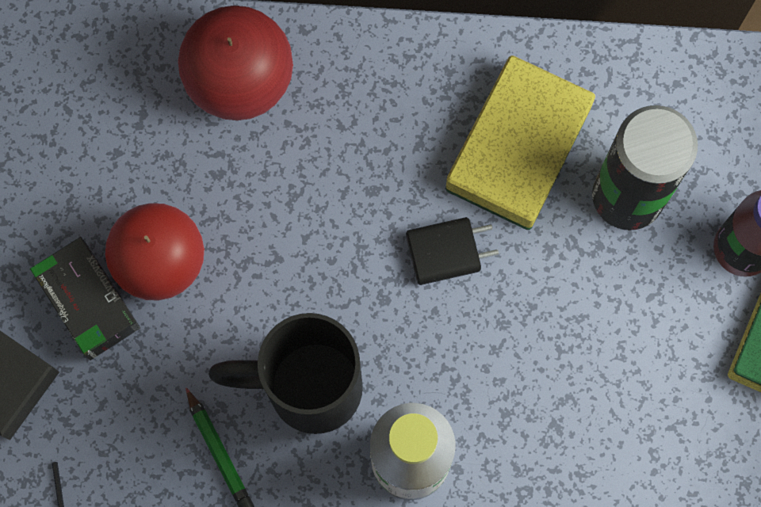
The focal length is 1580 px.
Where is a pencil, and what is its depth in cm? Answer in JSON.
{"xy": [219, 451], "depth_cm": 110.3}
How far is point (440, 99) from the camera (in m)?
1.172
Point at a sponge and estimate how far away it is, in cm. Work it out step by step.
Position in the image: (519, 142)
Edges: (485, 210), (553, 74)
Span in the image = √((553 - 485)² + (210 - 74)²) = 152 px
Actual span ≈ 11.1 cm
Distance from the camera = focal length × actual span / span in the image = 1580 × 11.1 / 152 = 115.4 cm
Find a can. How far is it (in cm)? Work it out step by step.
Position in the image: (644, 166)
Edges: (608, 150), (678, 185)
Span in the image = √((678 - 608)² + (185 - 150)²) = 78 px
Actual span ≈ 5.1 cm
Distance from the camera = focal length × actual span / span in the image = 1580 × 5.1 / 78 = 103.3 cm
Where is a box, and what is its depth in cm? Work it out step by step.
Position in the image: (85, 299)
Edges: (55, 252), (114, 344)
Span in the image = √((114 - 55)² + (344 - 252)²) = 109 px
Actual span ≈ 7.8 cm
Distance from the camera = focal length × actual span / span in the image = 1580 × 7.8 / 109 = 113.1 cm
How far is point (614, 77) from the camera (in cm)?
117.5
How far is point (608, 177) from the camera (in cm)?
107.4
